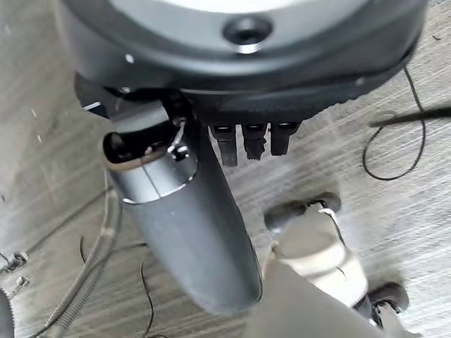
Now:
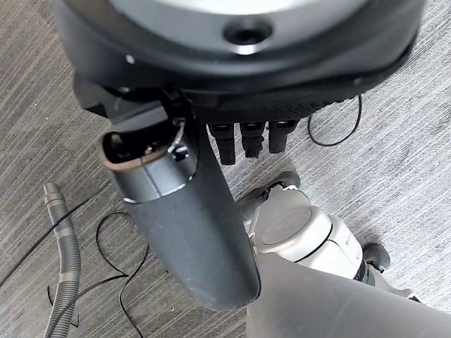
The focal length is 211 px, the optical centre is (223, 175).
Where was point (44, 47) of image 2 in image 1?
hidden
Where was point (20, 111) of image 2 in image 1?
hidden
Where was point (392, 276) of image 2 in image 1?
[407, 322]
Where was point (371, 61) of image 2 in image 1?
on the gripper
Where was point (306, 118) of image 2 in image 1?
[364, 146]
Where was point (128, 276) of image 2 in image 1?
hidden
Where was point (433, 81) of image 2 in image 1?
out of view
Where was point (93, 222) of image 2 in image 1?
hidden
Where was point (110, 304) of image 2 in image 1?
[133, 266]
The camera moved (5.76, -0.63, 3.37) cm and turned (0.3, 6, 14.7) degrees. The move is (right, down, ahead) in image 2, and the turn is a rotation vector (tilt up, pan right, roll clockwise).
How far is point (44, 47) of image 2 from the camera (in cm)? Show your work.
Same point in image 1: hidden, so can't triangulate
Estimated depth ≈ 57.0 cm
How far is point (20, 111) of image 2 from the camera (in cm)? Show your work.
Same point in image 1: hidden, so can't triangulate
Estimated depth ≈ 59.6 cm
